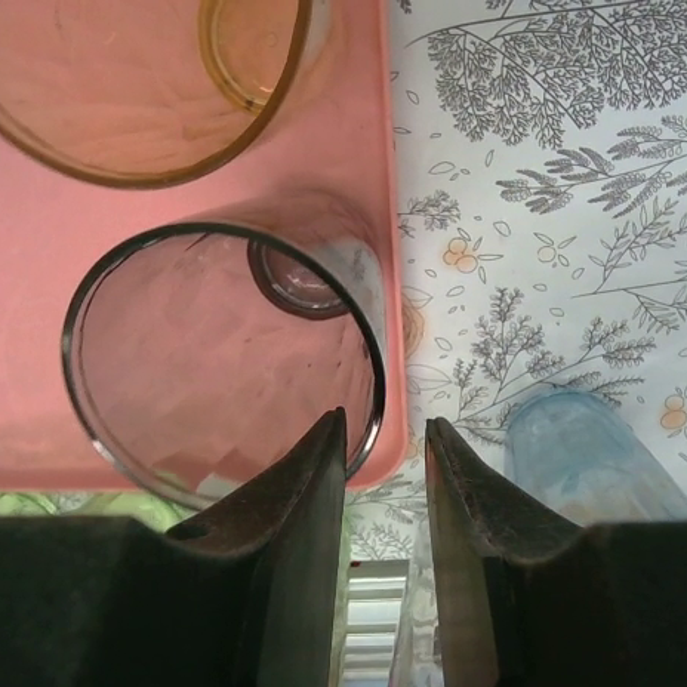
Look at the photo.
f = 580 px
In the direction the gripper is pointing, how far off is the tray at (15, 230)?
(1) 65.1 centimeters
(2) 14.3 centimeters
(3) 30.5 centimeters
2
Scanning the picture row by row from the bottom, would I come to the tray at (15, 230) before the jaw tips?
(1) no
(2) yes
1
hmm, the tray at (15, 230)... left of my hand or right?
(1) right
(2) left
2
